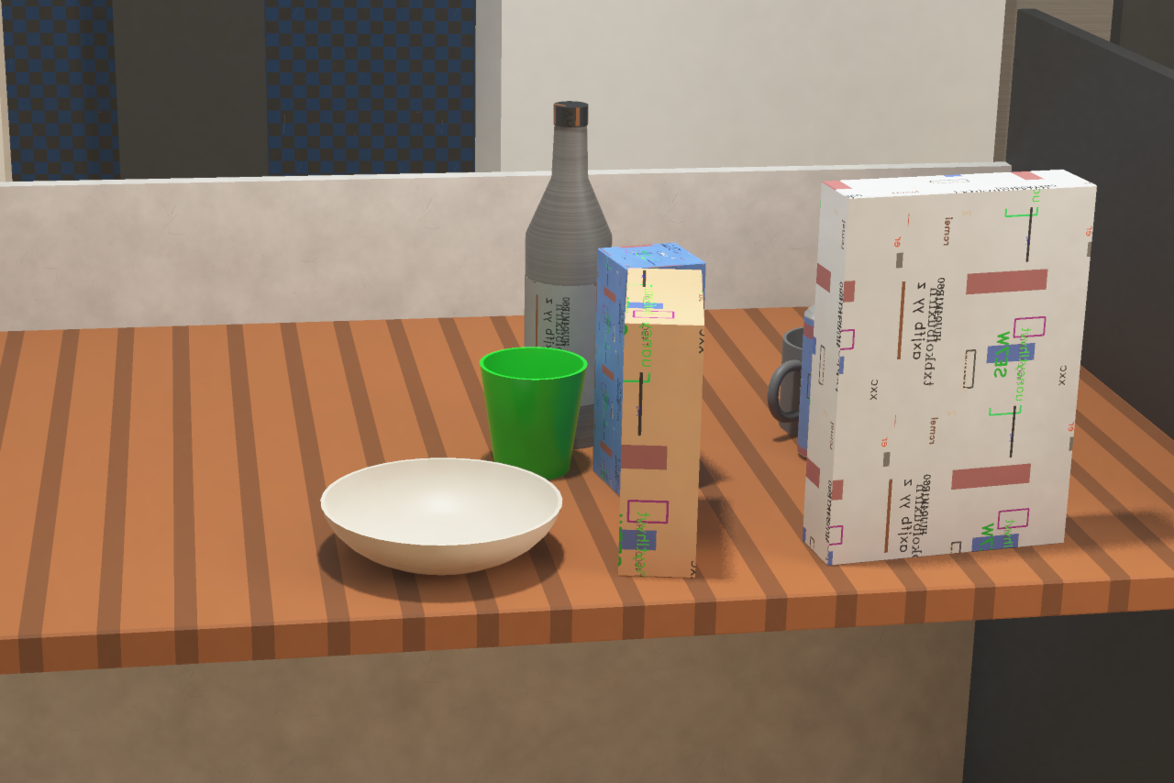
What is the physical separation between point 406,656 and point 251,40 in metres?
2.066

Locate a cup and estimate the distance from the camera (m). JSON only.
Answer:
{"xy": [533, 406], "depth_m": 1.899}

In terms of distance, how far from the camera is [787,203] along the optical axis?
7.905 ft

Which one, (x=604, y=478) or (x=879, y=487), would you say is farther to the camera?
(x=604, y=478)

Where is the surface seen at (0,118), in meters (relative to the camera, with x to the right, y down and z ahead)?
(-0.909, -0.423, 3.520)

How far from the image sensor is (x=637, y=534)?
172.7 centimetres

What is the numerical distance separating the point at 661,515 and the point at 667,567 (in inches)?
1.70

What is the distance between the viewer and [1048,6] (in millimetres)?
4073

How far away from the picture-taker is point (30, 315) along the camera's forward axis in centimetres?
230.7

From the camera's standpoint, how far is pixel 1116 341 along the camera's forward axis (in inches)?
85.82

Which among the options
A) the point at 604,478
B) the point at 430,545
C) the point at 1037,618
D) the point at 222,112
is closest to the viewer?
the point at 430,545

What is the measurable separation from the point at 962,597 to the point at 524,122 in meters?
2.245

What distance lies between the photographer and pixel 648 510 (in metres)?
1.721

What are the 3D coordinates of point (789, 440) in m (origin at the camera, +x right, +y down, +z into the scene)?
(0.182, 0.044, 2.040)

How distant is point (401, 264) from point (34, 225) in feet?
1.220

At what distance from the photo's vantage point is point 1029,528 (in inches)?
71.12

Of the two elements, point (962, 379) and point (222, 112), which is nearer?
point (962, 379)

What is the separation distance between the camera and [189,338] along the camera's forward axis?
7.533ft
